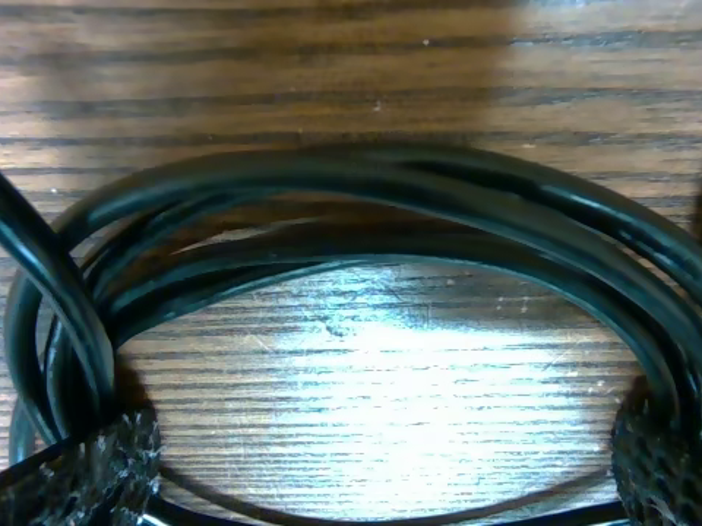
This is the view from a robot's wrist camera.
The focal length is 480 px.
1. Between the coil near (x=419, y=190) and the spot at pixel (x=174, y=498), which is at greater depth?
The spot at pixel (x=174, y=498).
2. Between the spot at pixel (x=259, y=422) and the spot at pixel (x=477, y=50), which is at greater depth?
The spot at pixel (x=259, y=422).
3. Say how far the spot at pixel (x=60, y=34) is from the spot at pixel (x=119, y=209).
~2.3cm.
4. is the camera less than 3.7cm away from the spot at pixel (x=142, y=297)
True or false?
False.
5. Quick one: depth of the spot at pixel (x=119, y=209)?
~7.2cm.
